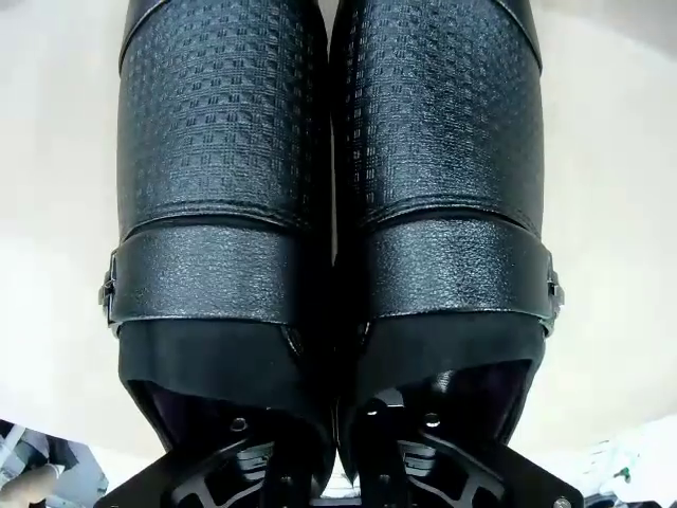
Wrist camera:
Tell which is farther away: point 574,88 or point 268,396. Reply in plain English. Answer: Between point 574,88 and point 268,396, the object deeper in the scene is point 574,88.
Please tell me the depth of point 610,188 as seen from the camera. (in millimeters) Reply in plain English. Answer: Seen from the camera, point 610,188 lies at a depth of 174 millimeters.
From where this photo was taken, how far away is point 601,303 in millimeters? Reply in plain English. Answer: Point 601,303 lies at roughly 203 millimeters from the camera.
